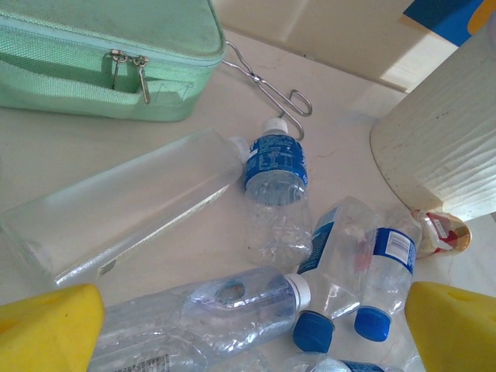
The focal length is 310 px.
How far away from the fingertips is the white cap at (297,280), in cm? About 16.9 cm.
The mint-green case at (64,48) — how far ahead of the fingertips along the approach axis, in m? About 0.159 m.
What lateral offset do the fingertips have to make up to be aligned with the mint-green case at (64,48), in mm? Left 130 mm.
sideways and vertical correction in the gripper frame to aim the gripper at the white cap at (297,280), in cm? Right 3.8 cm, down 10.8 cm.
